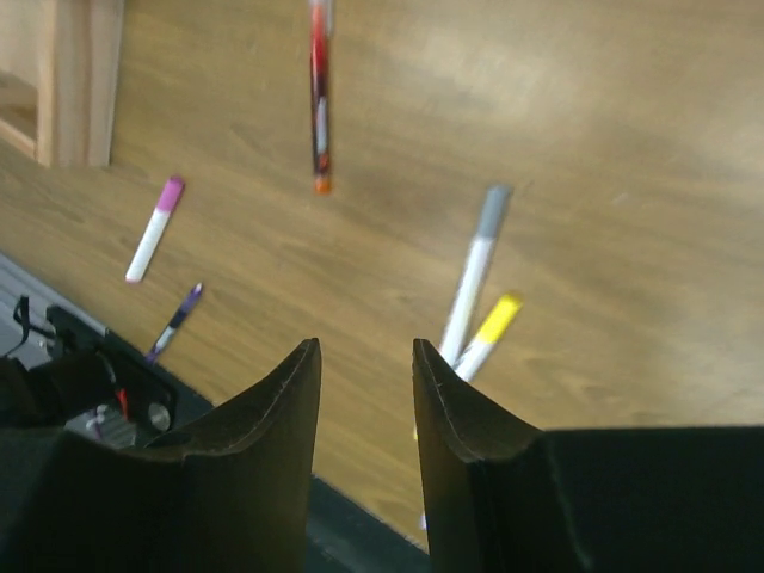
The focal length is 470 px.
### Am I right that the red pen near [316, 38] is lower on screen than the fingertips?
no

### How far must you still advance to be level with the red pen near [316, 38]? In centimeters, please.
22.1 centimetres

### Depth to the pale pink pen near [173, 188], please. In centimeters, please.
37.6 centimetres

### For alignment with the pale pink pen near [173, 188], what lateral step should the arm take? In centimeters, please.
16.3 centimetres left

